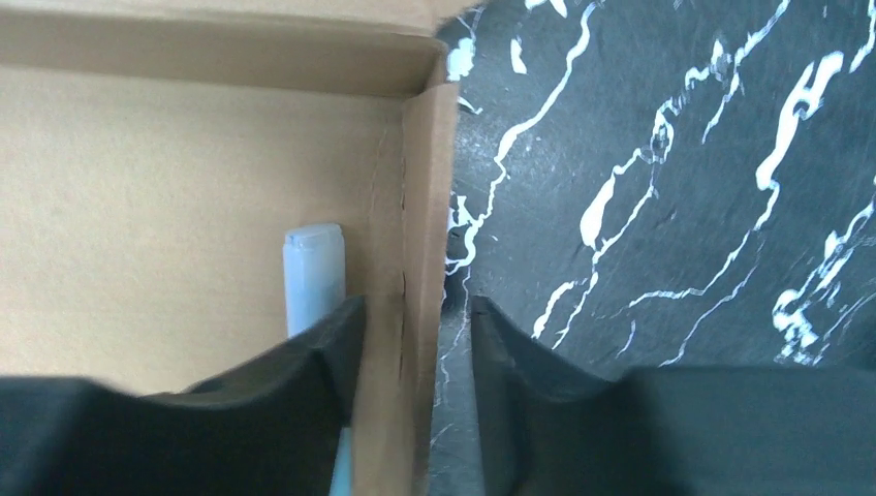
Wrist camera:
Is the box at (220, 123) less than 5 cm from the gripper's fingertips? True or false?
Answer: False.
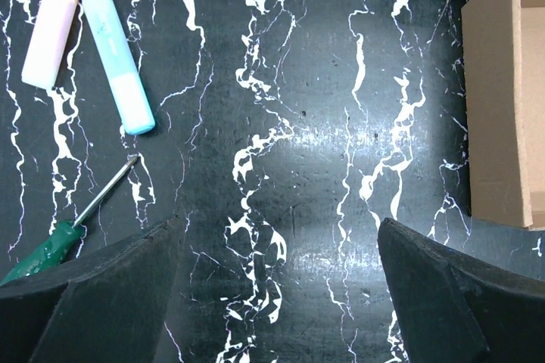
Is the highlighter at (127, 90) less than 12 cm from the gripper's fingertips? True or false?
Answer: False.
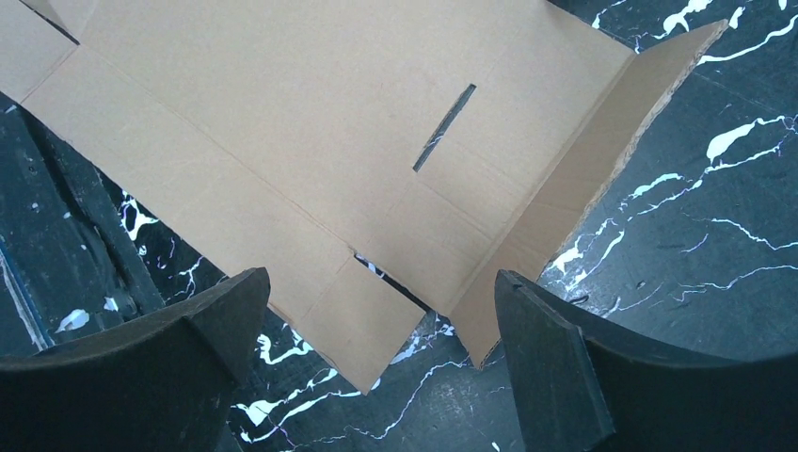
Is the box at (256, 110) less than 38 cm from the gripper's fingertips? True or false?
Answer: True.
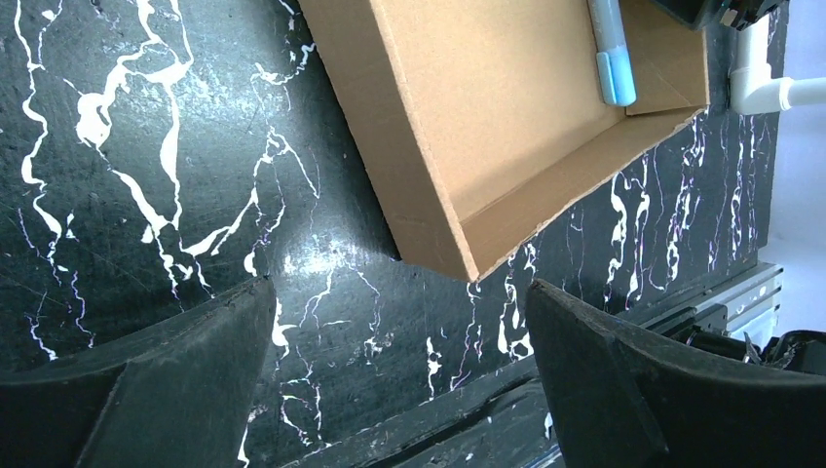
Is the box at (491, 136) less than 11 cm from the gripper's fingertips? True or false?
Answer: False.
